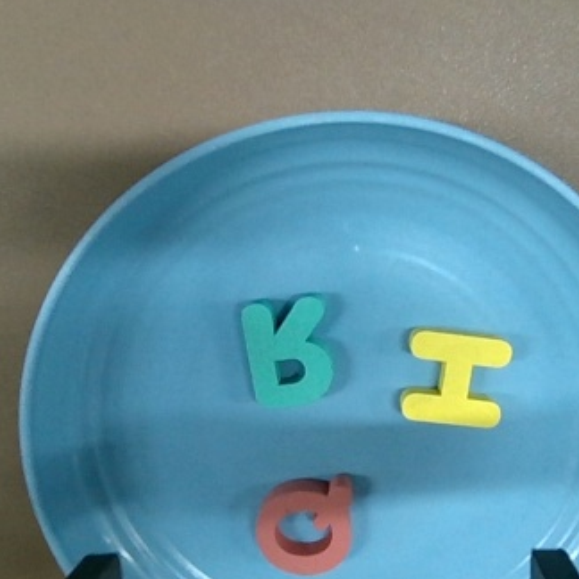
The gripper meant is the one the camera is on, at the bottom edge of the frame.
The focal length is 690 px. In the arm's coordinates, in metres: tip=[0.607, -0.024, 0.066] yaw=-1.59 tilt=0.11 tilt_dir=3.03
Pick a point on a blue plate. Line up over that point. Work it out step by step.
Blue plate: at (415, 224)
Spot straight below the gripper: (340, 445)
Offset right in the image ≈ 0.025 m
Offset up in the image ≈ 0.072 m
Image right, in the arm's axes = (cos(yaw), sin(yaw)) = (cos(-1.59), sin(-1.59)) = (-0.019, -1.000)
Image up, in the arm's axes = (-sin(yaw), cos(yaw)) = (1.000, -0.019)
Move = offset right · image right + offset up · image up = 0.025 · (-0.019, -1.000) + 0.072 · (1.000, -0.019) = (0.072, -0.026) m
Goal = tip + move = (0.607, -0.024) + (0.072, -0.026) = (0.679, -0.050) m
Length of the move = √(0.072² + (-0.026)²) = 0.077 m
Lined up already (within 0.02 m)? 0.077 ≥ 0.02, so no
